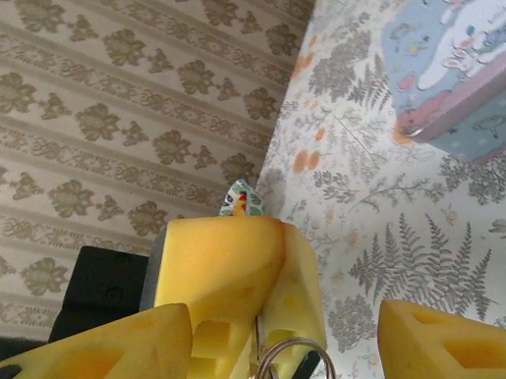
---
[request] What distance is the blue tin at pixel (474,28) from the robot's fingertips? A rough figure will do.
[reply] 24 cm
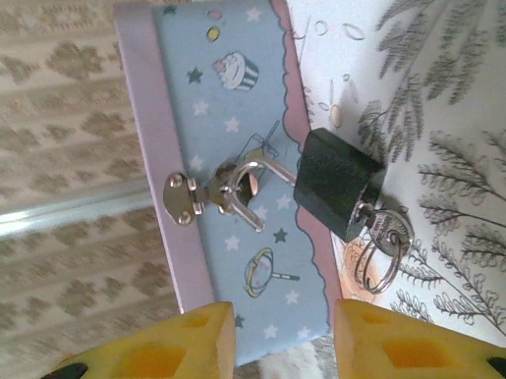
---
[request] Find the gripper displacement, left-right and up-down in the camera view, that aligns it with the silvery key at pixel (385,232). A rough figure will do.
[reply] 3 cm to the right, 0 cm up
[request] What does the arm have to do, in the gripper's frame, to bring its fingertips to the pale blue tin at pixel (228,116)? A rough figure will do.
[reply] 2 cm to the left, 2 cm up, 9 cm forward
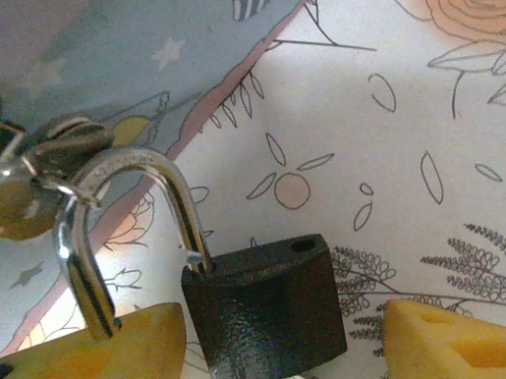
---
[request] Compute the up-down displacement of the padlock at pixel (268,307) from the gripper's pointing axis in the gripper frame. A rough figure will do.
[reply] 1 cm up
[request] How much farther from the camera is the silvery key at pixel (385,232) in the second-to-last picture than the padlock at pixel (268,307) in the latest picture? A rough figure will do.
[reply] 4 cm
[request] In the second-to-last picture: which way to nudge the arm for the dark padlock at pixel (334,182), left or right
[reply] Right
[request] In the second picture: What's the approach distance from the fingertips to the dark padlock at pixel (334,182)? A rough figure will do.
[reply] 4 cm
